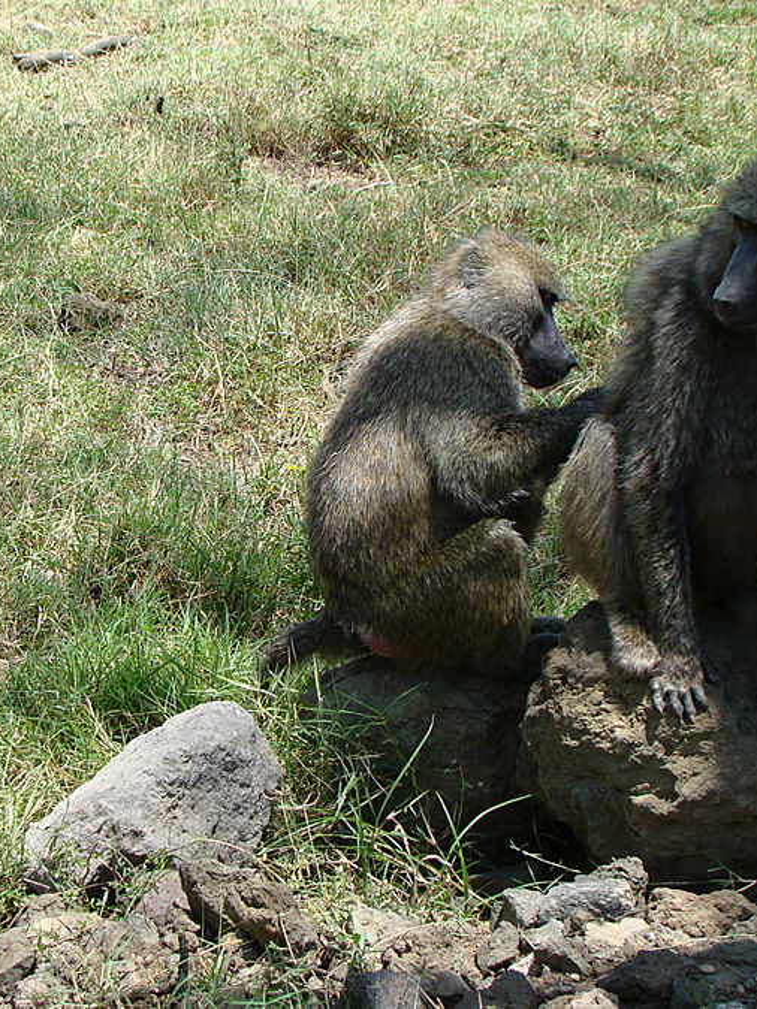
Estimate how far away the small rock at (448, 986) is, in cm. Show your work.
Edges: (421, 988), (470, 989)
Actual size: about 10.4 cm
Size in the image = sqrt((470 - 421)^2 + (989 - 988)^2) = 49 px
Focal length: about 1300 px
Depth = focal length * actual size / size in the image = 1300 * 10.4 / 49 = 275.9 cm
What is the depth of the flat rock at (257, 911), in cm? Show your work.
Edges: (180, 864), (316, 944)
Actual size: about 35.8 cm
Size in the image = sqrt((316 - 180)^2 + (944 - 864)^2) = 158 px
Depth = focal length * actual size / size in the image = 1300 * 35.8 / 158 = 294.6 cm
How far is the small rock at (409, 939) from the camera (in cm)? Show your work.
Edges: (350, 911), (488, 936)
Actual size: about 32.0 cm
Size in the image = sqrt((488 - 350)^2 + (936 - 911)^2) = 140 px
Depth = focal length * actual size / size in the image = 1300 * 32.0 / 140 = 297.1 cm
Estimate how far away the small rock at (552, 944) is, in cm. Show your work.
Edges: (534, 927), (587, 976)
Actual size: about 15.9 cm
Size in the image = sqrt((587 - 534)^2 + (976 - 927)^2) = 72 px
Depth = focal length * actual size / size in the image = 1300 * 15.9 / 72 = 287.1 cm
